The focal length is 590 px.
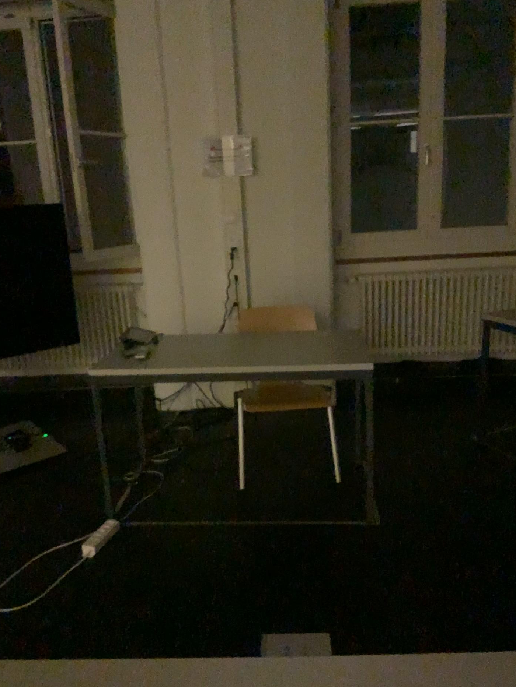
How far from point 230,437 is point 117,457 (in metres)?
0.67

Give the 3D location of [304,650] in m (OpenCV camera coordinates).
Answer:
(0.15, 0.96, 1.86)

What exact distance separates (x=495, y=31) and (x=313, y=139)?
5.01 feet

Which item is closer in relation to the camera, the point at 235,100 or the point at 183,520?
the point at 183,520

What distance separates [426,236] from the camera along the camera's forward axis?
4.15m

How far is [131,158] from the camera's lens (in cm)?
361

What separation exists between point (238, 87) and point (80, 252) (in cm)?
166

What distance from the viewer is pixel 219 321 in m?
3.79

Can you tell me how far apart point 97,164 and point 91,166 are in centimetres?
5

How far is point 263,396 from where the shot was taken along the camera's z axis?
116 inches

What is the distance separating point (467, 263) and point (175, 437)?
2.32 meters

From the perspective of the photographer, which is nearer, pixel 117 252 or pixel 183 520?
pixel 183 520

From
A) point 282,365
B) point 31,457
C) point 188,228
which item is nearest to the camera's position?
point 282,365

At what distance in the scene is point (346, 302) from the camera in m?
4.28

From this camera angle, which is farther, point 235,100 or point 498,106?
point 498,106

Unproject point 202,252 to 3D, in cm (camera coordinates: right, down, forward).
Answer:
(-35, -58, 376)

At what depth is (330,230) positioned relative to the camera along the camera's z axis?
3681 mm

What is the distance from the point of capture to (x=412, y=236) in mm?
4167

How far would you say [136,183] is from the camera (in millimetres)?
3633

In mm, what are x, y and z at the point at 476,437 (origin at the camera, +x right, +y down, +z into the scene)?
(1213, 524, 3290)

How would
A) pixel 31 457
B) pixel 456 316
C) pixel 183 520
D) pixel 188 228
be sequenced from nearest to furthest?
pixel 183 520 → pixel 31 457 → pixel 188 228 → pixel 456 316

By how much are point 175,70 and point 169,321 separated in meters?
1.51

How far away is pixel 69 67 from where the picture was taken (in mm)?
3993
